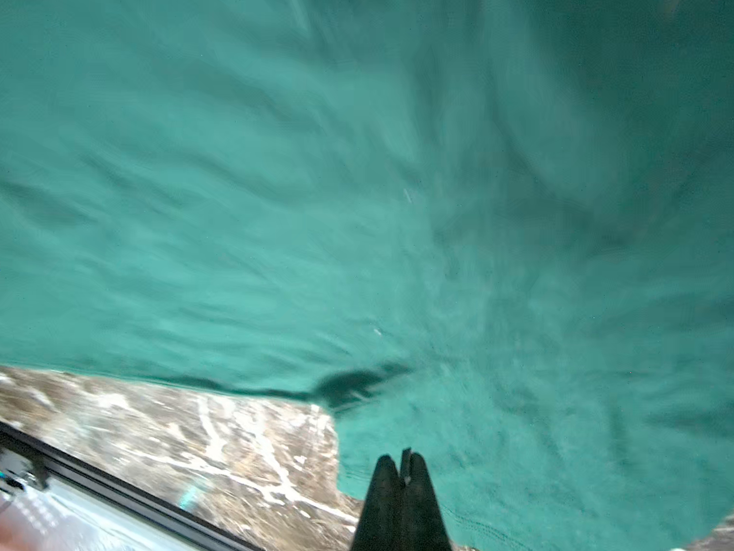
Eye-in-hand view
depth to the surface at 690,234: 0.106 m
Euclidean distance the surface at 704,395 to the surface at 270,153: 0.209 m
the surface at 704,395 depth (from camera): 0.126 m
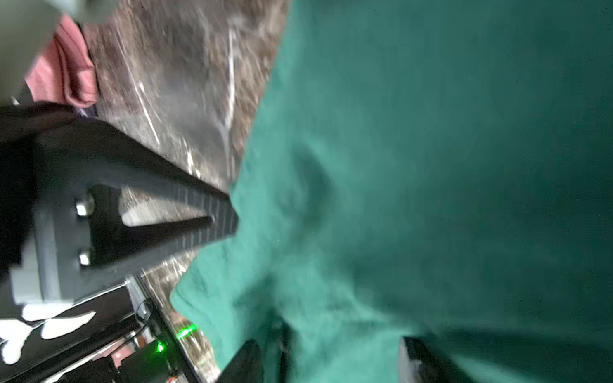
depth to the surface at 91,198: 0.109 m
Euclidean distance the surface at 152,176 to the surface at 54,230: 0.033 m
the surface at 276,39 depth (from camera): 0.104 m
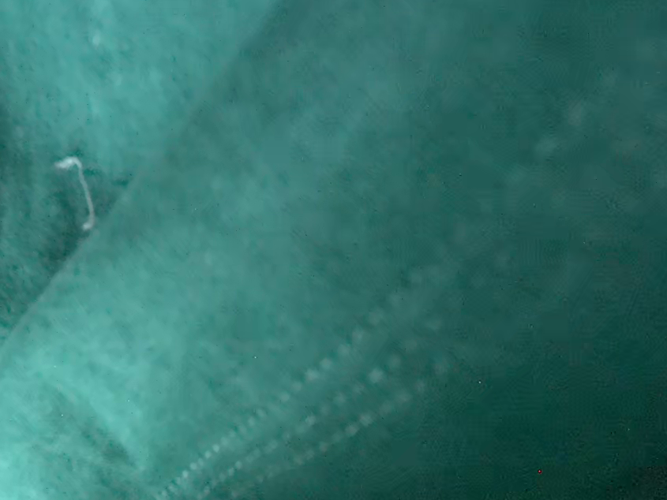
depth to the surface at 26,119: 0.080 m
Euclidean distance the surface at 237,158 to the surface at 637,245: 0.039 m
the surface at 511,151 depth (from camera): 0.061 m
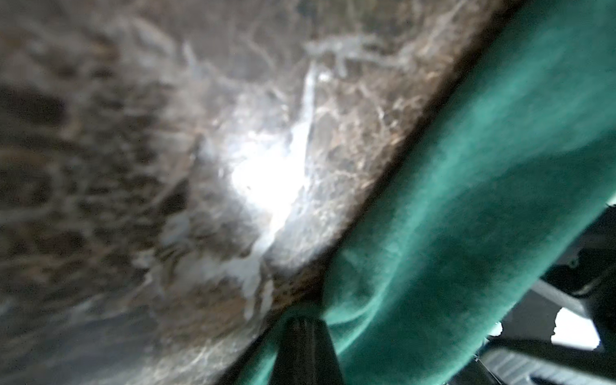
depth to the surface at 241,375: 0.098 m
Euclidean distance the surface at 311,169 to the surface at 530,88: 0.056 m
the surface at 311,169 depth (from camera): 0.061 m
